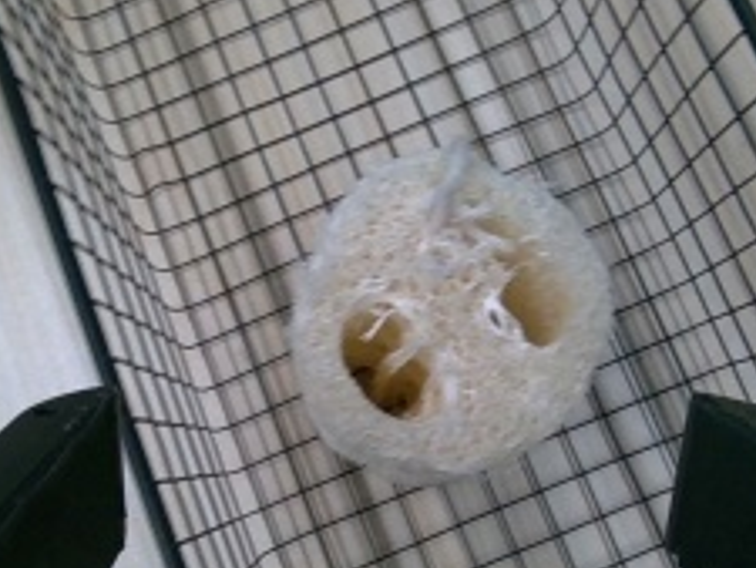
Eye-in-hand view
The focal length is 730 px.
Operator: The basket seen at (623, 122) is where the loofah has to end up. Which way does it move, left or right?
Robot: right
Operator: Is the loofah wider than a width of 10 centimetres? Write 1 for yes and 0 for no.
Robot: 0
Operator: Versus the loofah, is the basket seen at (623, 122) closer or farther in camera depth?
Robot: farther
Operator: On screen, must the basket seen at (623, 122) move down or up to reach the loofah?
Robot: down
